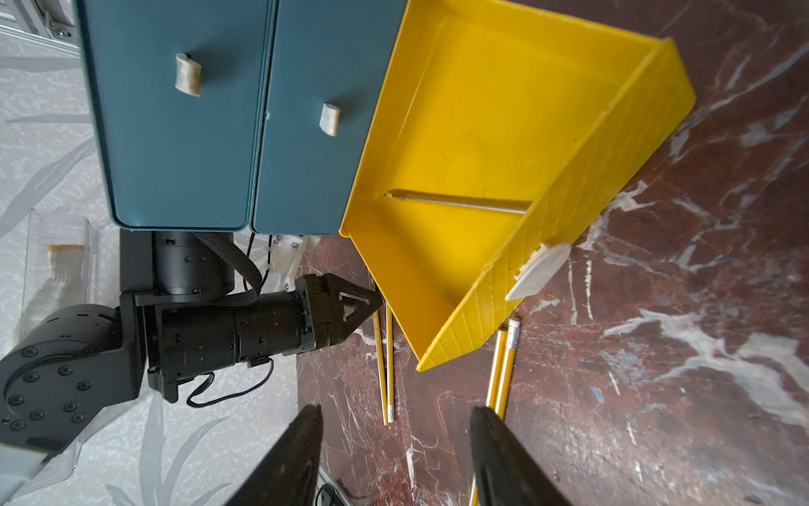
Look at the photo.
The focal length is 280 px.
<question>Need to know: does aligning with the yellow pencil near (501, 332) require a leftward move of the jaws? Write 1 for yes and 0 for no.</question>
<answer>0</answer>
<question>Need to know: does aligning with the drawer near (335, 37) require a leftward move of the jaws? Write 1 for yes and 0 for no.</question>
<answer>1</answer>
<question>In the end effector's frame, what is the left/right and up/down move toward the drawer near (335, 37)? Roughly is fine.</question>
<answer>The alignment correction needed for the drawer near (335, 37) in the gripper frame is 1 in to the left and 5 in up.</answer>
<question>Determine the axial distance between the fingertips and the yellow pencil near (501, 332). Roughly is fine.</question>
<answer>4 in or so.</answer>
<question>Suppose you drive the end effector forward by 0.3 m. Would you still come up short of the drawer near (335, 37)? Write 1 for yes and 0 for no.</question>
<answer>0</answer>
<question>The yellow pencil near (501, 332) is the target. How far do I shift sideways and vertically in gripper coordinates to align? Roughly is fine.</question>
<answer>Move 3 in to the right and 2 in down.</answer>
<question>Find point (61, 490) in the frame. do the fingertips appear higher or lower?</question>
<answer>In the frame, the fingertips appear higher than point (61, 490).</answer>
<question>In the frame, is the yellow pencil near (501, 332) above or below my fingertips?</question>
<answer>The yellow pencil near (501, 332) appears above the fingertips in the frame.</answer>
